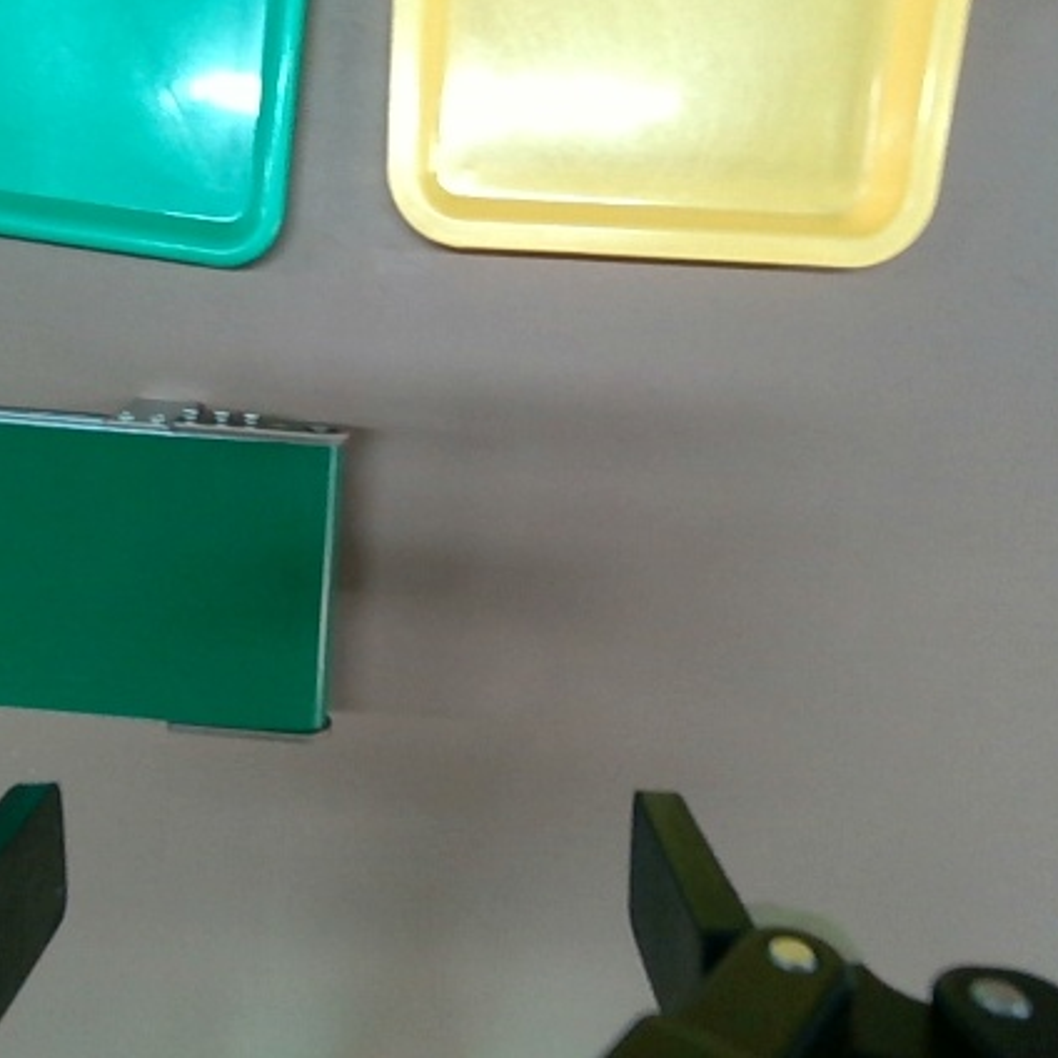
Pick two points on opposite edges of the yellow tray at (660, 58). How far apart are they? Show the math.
Actual size: about 26.7 cm
Edges: (393, 63), (959, 63)
Size in pixels = 959 - 393 = 566 px
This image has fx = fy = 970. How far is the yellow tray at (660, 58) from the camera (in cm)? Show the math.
Depth = focal length * actual size / size in pixels = 970 * 26.7 / 566 = 45.8 cm
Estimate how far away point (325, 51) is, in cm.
47.7
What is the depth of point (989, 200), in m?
0.484
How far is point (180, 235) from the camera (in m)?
0.483
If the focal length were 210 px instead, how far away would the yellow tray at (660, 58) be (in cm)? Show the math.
Depth = focal length * actual size / size in pixels = 210 * 26.7 / 566 = 9.9 cm
